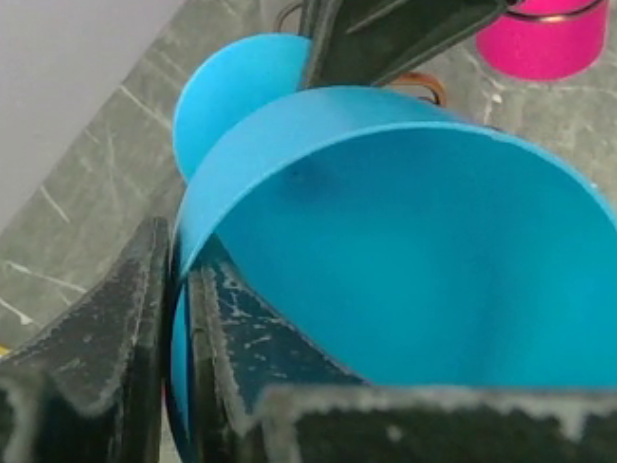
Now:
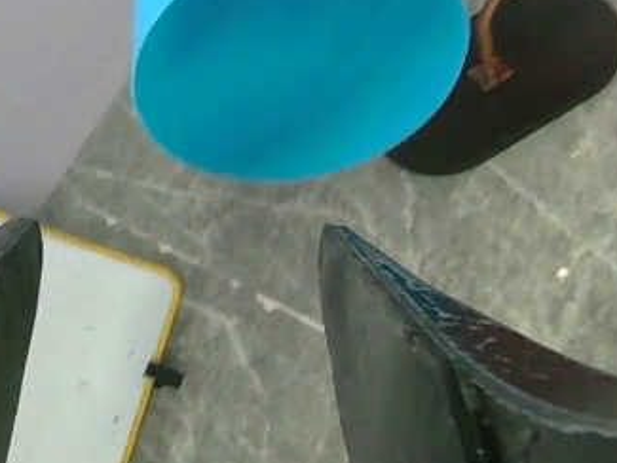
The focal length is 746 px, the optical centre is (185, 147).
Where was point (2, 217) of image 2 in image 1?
out of view
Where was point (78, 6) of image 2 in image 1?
[11, 95]
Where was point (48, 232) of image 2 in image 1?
out of view
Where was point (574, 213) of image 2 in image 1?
hidden
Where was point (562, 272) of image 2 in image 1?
hidden
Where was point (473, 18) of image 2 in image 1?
hidden
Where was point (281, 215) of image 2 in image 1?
hidden
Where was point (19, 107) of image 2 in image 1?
out of view
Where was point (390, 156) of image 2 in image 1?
hidden
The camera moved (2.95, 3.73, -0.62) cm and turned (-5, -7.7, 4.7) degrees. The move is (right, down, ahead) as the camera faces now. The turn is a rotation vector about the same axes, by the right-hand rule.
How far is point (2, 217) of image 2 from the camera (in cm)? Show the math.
Same point in image 1: out of view, so can't triangulate
Depth: about 65.1 cm
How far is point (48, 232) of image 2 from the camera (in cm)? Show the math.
Same point in image 1: out of view, so can't triangulate
Depth: about 65.1 cm
